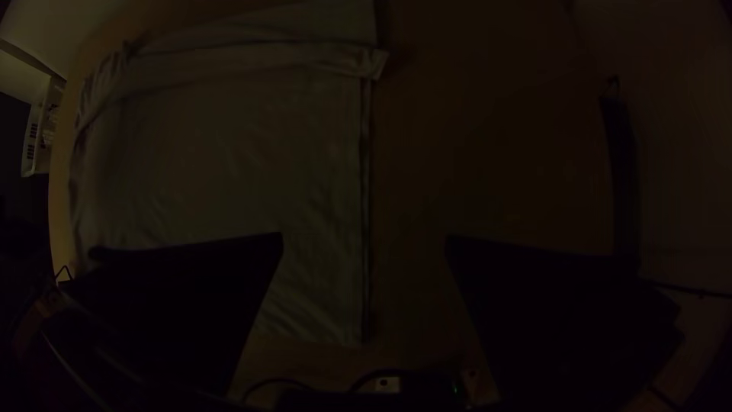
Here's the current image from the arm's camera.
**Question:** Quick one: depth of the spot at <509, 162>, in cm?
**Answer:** 24.0

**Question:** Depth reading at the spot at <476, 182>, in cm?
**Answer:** 24.1

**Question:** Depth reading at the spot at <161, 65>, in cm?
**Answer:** 27.5

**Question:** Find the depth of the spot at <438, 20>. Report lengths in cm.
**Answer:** 26.3

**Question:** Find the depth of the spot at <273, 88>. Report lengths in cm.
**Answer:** 26.4

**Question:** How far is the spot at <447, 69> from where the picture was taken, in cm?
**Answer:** 25.5

